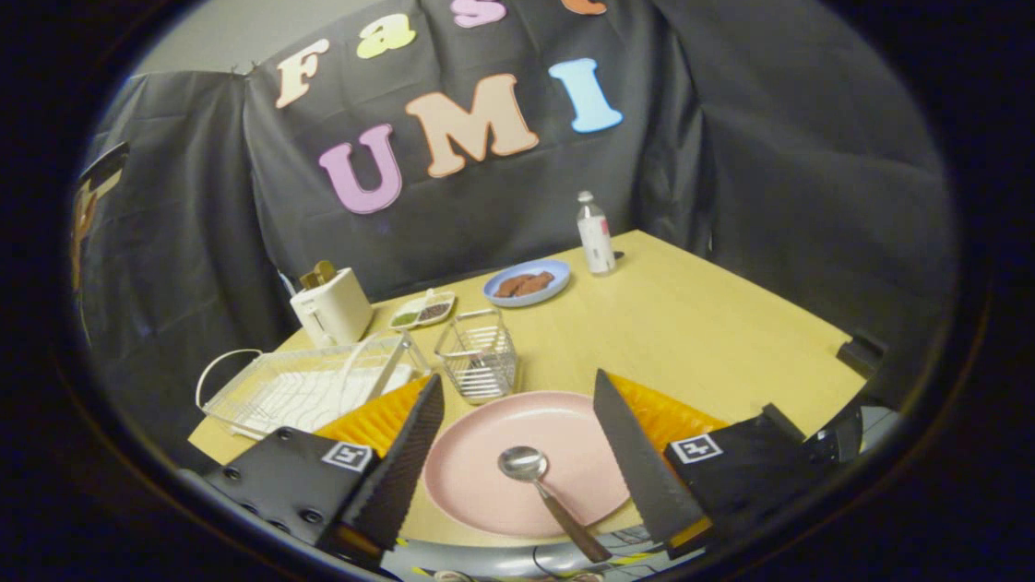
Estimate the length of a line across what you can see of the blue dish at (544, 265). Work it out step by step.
Actual size ≈ 19.5 cm
Edge pixels: (485, 296), (569, 271)
Apparent size = √((569 - 485)² + (296 - 271)²) = 88 px
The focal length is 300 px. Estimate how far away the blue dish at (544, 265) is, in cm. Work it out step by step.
Depth = focal length × actual size / apparent size = 300 × 19.5 / 88 = 66.5 cm
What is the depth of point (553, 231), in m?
0.91
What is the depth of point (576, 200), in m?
0.88
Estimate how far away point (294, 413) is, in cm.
34.0
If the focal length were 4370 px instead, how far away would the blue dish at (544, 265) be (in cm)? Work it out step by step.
Depth = focal length × actual size / apparent size = 4370 × 19.5 / 88 = 968.4 cm
